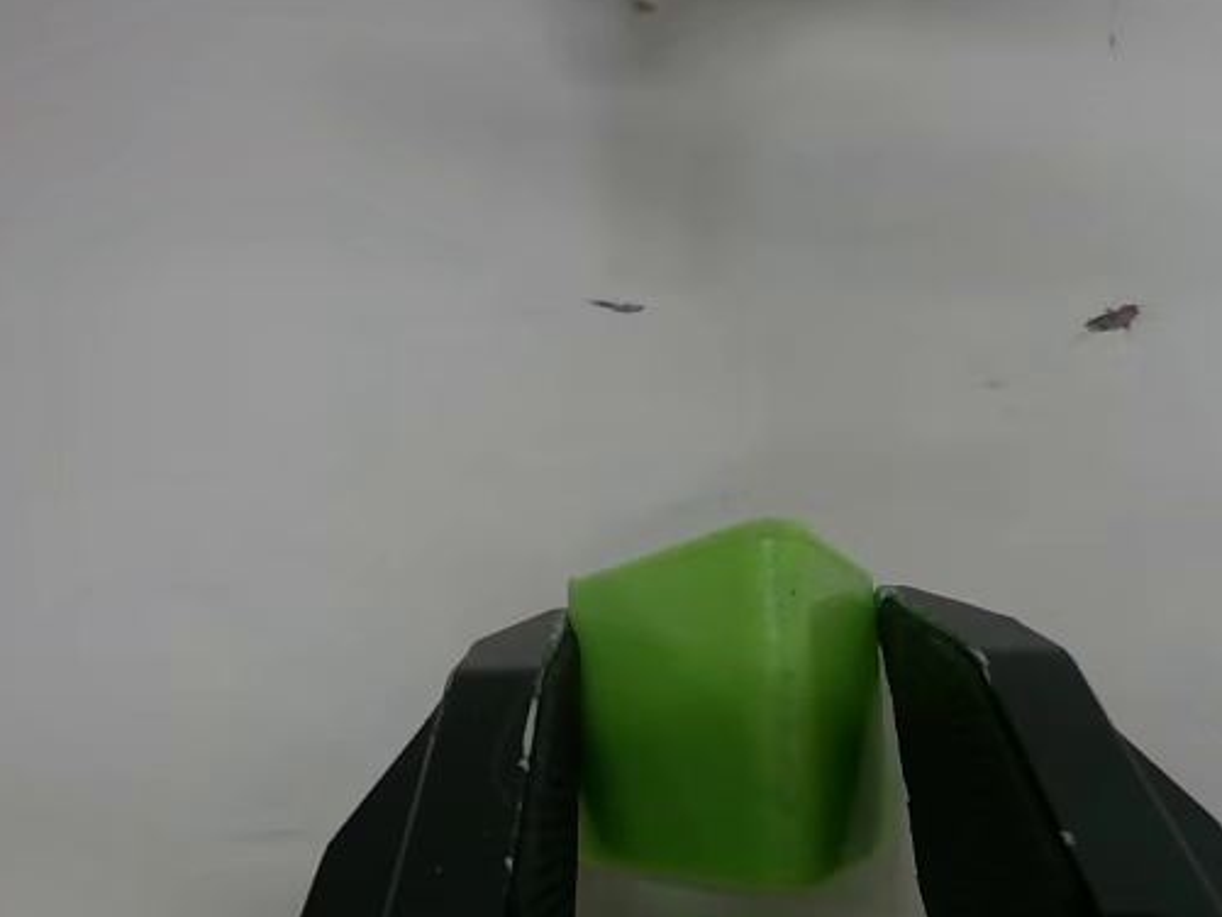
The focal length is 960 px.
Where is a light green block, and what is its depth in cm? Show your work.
Position in the image: (728, 647)
Edges: (716, 536), (742, 884)
Apparent span = √((742 - 716)² + (884 - 536)²) = 349 px
Physical span ≈ 3.0 cm
Depth = focal length × physical span / apparent span = 960 × 3.0 / 349 = 8.3 cm
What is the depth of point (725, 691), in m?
0.083
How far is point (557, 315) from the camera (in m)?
0.119
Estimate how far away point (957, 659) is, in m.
0.077
